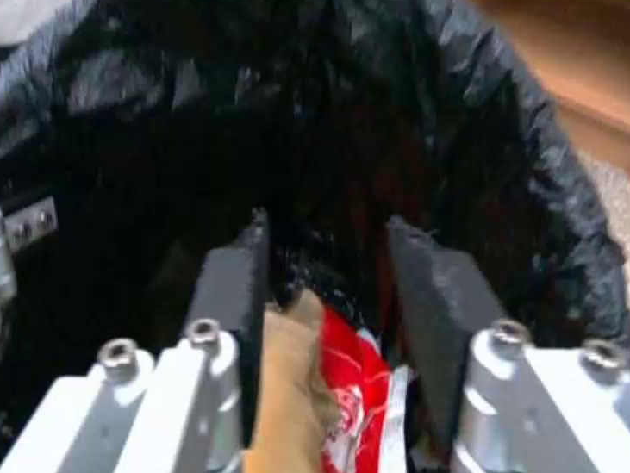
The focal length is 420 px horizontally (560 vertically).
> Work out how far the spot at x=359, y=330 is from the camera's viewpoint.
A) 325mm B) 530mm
A
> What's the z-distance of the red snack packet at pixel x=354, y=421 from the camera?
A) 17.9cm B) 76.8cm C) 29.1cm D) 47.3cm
C
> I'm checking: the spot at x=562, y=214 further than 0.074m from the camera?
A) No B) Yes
B
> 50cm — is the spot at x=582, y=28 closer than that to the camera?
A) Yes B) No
B
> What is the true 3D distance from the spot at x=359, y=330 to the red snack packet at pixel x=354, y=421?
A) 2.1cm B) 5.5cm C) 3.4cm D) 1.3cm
B
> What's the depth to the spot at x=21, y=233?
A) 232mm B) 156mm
B
